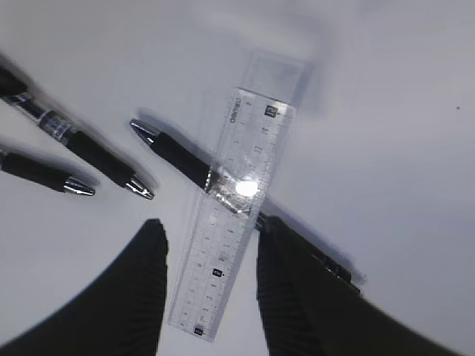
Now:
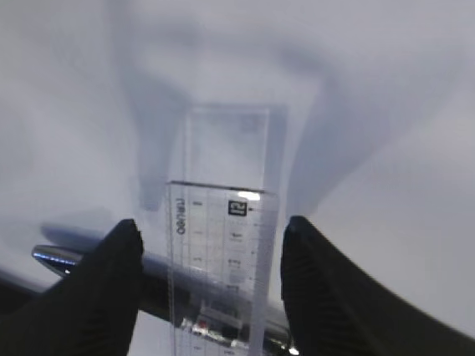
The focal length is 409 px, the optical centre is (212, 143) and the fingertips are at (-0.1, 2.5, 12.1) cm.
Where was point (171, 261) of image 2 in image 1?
[219, 141]
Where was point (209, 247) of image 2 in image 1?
[246, 135]
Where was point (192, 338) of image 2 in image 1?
[214, 202]
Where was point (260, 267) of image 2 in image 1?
[272, 155]
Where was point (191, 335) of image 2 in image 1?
[214, 200]
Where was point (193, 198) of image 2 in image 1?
[246, 100]
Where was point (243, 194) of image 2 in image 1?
[277, 103]
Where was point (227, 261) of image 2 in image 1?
[254, 147]
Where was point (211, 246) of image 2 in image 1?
[247, 135]
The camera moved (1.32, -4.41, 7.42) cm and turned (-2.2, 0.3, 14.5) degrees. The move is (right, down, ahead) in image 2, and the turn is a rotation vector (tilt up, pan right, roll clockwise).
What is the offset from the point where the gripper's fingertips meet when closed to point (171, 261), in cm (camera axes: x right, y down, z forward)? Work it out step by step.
Match in image 1: (219, 141)
Lens distortion: small
With the camera's turn undone = (219, 141) rotated by (2.2, -0.3, -14.5) degrees = (214, 124)
Parallax in y = 124 - 261 = -137 px
Pixels from centre = 124 - 143 = -19 px
Depth = (focal length * move down - pixels from centre * move ahead) / parallax = (409 * (-4.41) - (-19) * 7.42) / (-137) = (-1803.69 - (-140.98)) / (-137) = -1662.71 / (-137) = 12.1 cm
Right of the camera = (x - centre x) * depth / focal length = (171 - 212) * 12.1 / 409 = -1.2 cm
Down from the camera = (y - centre y) * depth / focal length = (261 - 143) * 12.1 / 409 = 3.5 cm
From the fingertips = (right, down, depth) - fingertips = (-1.2, 3.5, 12.1) - (-0.1, 2.5, 12.1) = (-1.1, 1.0, 0.0) cm
Between the fingers? yes
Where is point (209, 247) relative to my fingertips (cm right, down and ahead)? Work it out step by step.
Match in image 1: (246, 135)
Lens distortion: small
With the camera's turn undone = (246, 135) rotated by (2.2, -0.3, -14.5) degrees = (239, 111)
Parallax in y = 111 - 247 = -136 px
Pixels from centre = 111 - 143 = -32 px
Depth = (focal length * move down - pixels from centre * move ahead) / parallax = (409 * (-4.41) - (-32) * 7.42) / (-136) = (-1803.69 - (-237.44)) / (-136) = -1566.25 / (-136) = 11.5 cm
Right of the camera = (x - centre x) * depth / focal length = (209 - 212) * 11.5 / 409 = -0.1 cm
Down from the camera = (y - centre y) * depth / focal length = (247 - 143) * 11.5 / 409 = 2.9 cm
From the fingertips = (right, down, depth) - fingertips = (-0.1, 2.9, 11.5) - (-0.1, 2.5, 12.1) = (0.0, 0.4, -0.6) cm
Between the fingers? yes
